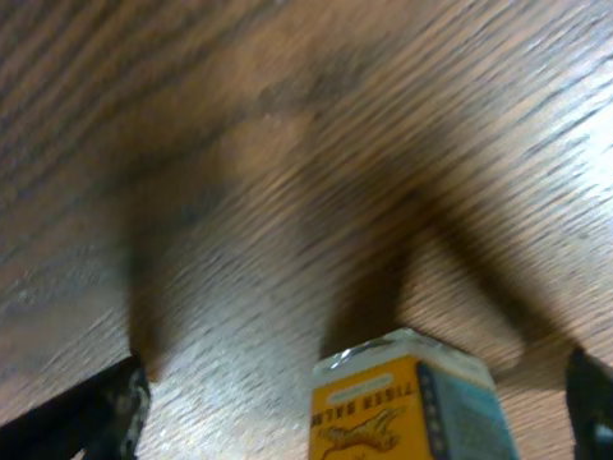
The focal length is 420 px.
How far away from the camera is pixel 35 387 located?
4.18 inches

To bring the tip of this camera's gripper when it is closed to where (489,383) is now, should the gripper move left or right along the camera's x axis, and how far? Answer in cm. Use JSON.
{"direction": "right", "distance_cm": 3.1}

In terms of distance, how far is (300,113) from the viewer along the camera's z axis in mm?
66

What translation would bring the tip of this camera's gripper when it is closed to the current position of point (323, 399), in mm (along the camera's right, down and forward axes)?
(-4, -1, -12)

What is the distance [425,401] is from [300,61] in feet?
0.193

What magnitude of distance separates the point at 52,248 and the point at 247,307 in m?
0.039

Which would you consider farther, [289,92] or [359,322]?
[359,322]

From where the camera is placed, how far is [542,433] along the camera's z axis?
4.05 inches

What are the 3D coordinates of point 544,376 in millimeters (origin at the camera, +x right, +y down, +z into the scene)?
(56, 34, 92)

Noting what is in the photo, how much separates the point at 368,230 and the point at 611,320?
57 millimetres

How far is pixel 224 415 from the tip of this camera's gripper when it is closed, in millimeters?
34

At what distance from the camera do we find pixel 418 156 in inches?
2.69

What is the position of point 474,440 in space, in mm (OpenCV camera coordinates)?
(28, 35, 67)

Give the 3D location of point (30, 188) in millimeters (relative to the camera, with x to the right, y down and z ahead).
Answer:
(-49, -7, 77)

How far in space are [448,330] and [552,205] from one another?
0.110 feet

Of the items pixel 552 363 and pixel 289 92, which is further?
pixel 552 363

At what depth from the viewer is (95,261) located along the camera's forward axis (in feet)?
0.278

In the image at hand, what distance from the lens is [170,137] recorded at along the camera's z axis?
70 mm

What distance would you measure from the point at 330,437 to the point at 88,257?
0.058 m

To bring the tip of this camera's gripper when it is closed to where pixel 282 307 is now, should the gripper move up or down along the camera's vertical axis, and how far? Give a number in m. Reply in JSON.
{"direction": "up", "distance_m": 0.018}

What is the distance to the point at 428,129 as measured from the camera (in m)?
0.066

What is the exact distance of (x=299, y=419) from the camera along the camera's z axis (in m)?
0.106

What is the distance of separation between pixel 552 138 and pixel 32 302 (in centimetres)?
10.6

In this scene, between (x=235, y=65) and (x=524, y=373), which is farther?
(x=524, y=373)

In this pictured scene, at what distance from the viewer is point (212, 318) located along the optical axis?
3.56 inches
